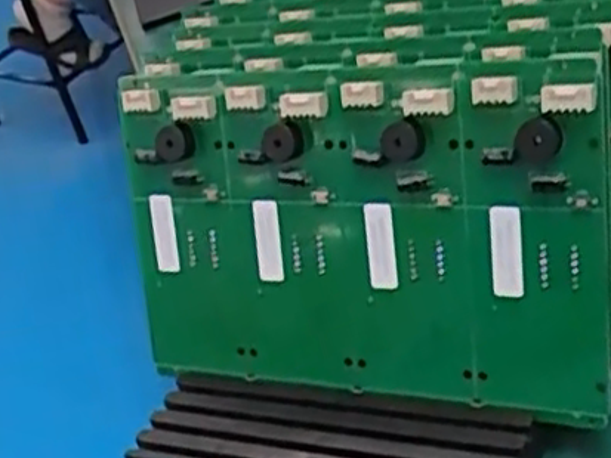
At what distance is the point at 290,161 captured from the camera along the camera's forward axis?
0.35 meters

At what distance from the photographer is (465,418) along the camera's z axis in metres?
0.33

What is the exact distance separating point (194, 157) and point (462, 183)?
10.4cm

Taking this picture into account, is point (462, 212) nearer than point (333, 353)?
Yes

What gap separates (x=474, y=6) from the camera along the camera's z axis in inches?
13.70

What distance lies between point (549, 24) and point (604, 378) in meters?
0.12

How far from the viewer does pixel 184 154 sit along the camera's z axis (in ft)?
1.21

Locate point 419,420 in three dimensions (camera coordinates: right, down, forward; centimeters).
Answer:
(3.9, 6.6, 33.7)

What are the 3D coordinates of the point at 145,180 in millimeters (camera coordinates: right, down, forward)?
(-60, -18, 380)

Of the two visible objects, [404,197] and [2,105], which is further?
[2,105]

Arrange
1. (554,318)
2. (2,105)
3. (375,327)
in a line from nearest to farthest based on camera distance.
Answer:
(554,318) → (375,327) → (2,105)

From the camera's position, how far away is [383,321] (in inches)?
13.72

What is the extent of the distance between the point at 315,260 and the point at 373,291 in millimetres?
25

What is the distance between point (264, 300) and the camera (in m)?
0.37

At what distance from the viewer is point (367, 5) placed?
372 millimetres

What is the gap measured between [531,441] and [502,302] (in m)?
0.05

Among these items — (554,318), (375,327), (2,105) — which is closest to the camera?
(554,318)

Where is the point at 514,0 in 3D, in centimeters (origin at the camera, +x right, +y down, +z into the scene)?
(7.2, -7.9, 33.5)

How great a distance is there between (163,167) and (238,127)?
0.04 metres

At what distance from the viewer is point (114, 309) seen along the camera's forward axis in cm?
178.8

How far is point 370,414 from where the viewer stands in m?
0.35

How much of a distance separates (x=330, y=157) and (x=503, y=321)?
0.267ft
